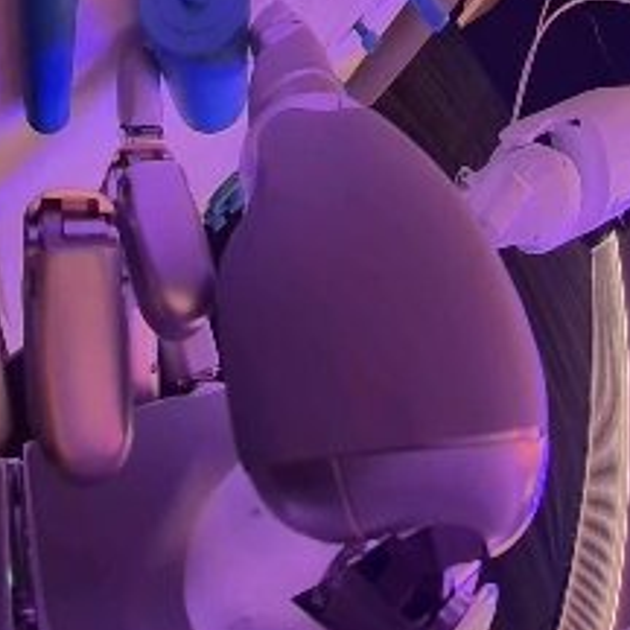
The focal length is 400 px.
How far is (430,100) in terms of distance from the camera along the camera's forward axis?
5.414ft

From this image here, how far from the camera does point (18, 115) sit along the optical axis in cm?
8.9

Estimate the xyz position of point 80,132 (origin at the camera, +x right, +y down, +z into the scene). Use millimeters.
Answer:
(-86, -50, 120)

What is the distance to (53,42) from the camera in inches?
2.59

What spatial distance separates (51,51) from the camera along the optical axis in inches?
2.64

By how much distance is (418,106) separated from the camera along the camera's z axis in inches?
61.65

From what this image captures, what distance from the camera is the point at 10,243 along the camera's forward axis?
13.9 cm

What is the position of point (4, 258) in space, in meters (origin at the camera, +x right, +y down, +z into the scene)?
(-0.143, -0.012, 0.147)

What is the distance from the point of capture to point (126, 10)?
0.295ft

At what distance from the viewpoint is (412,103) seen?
1.546 meters

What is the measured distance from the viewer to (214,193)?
13.46 inches
